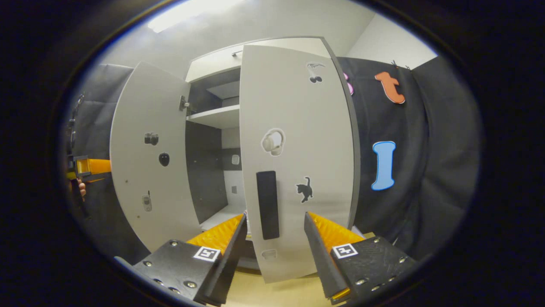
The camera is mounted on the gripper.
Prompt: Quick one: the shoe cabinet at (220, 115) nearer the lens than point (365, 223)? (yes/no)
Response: Yes.

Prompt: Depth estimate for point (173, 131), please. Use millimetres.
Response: 335 mm from the camera.

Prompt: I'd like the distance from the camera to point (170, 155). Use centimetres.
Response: 32.0 cm, roughly.

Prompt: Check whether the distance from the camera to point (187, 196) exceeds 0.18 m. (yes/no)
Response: Yes.

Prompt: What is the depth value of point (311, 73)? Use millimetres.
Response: The camera is 230 mm from point (311, 73).

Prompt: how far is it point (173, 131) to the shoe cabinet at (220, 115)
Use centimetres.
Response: Around 16.4 cm.

